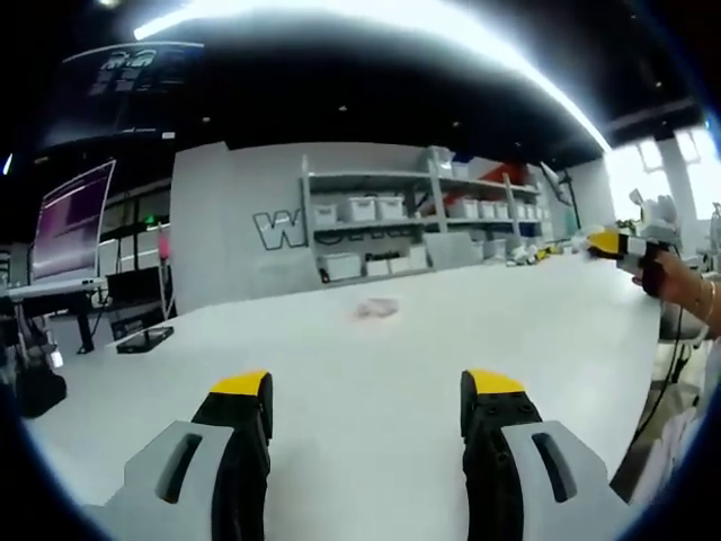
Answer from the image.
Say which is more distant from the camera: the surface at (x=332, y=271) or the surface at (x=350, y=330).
That would be the surface at (x=332, y=271).
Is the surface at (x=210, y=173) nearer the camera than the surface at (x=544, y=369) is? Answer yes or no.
No.
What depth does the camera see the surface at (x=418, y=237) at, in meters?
Close to 3.4 meters.
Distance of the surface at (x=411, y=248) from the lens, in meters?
It's roughly 2.9 meters from the lens.
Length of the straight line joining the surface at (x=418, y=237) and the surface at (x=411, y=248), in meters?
Roughly 0.5 meters.
